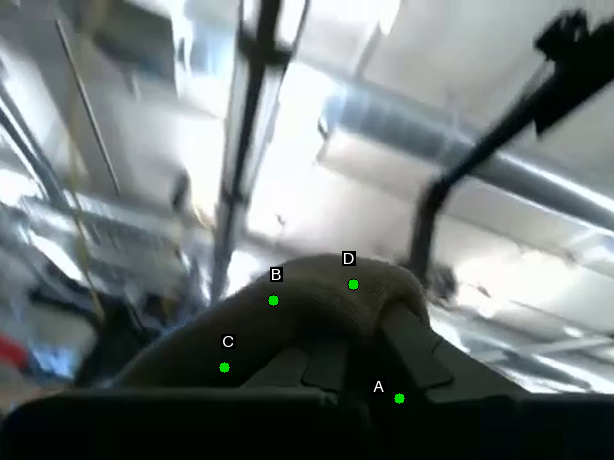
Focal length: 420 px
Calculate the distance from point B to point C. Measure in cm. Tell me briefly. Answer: They're about 1.5 cm apart.
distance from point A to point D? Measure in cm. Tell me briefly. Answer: Close to 2.4 cm.
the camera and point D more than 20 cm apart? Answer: nope
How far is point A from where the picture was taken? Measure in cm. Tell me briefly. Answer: 6.9 cm or so.
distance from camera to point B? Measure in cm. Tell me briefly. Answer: The camera is 8.1 cm from point B.
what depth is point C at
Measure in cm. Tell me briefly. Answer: Looks like 7.8 cm.
